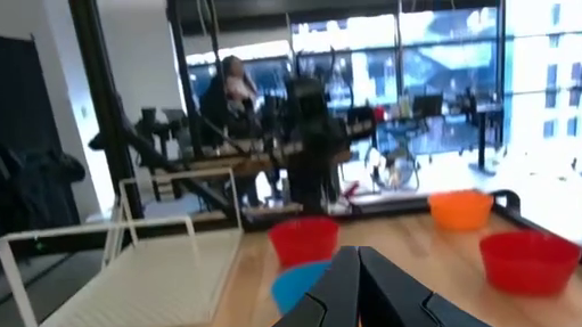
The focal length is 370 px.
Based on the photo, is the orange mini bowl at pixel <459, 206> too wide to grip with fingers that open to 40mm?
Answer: yes
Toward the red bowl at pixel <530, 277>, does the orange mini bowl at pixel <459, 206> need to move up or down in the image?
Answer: down
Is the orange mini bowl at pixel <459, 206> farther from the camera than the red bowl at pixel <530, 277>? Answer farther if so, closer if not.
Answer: farther
